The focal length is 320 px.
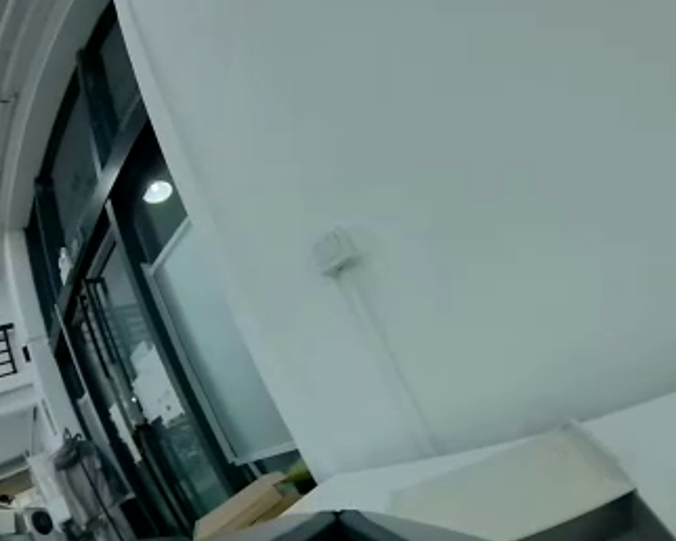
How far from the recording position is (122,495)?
2.050 metres

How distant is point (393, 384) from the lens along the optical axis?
663mm

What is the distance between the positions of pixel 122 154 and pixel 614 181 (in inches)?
85.08

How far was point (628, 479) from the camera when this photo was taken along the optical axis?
157 mm

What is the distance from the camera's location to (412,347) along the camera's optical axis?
0.646 m

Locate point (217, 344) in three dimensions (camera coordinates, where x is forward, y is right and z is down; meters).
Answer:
(1.453, -0.584, 0.339)

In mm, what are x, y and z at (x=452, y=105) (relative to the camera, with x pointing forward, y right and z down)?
(602, 216, -329)

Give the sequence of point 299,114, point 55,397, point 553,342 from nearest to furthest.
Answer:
1. point 553,342
2. point 299,114
3. point 55,397

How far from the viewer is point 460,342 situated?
0.594m

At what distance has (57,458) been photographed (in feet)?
6.299

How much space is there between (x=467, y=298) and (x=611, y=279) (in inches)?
10.45

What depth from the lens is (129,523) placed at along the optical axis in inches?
76.27

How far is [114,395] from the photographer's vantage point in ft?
6.322

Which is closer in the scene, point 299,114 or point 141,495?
point 299,114

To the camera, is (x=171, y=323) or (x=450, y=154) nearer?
(x=450, y=154)

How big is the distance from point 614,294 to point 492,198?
0.908 ft

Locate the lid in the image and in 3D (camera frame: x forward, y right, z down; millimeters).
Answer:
[523, 483], at (228, 179, 192)

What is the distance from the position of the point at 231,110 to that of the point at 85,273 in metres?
2.167
